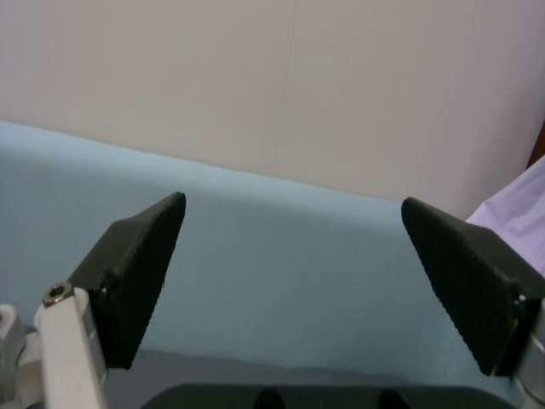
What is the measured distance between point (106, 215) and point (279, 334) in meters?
0.52

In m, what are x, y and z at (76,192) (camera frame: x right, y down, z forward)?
(-0.506, -0.027, 0.711)

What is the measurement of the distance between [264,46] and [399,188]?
480mm

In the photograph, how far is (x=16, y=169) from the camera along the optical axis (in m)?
0.69

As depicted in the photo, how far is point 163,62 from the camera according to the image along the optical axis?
683 millimetres

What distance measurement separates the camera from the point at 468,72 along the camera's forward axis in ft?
2.42

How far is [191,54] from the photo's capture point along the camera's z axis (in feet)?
2.25

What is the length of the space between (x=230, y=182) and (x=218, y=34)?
0.28 metres

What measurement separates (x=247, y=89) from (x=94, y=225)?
18.91 inches

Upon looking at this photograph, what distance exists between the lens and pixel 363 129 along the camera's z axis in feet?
2.47

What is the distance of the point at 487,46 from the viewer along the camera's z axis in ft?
2.38

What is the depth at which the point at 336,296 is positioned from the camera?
2.627ft

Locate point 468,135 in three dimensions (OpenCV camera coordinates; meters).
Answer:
(0.558, -0.148, 0.775)

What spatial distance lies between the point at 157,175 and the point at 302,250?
1.341 feet

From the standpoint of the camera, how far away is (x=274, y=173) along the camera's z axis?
76.6 centimetres

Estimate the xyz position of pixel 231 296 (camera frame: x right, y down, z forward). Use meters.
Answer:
(-0.106, 0.181, 0.735)

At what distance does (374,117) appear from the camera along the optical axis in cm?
74.7

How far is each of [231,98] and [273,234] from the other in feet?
0.95
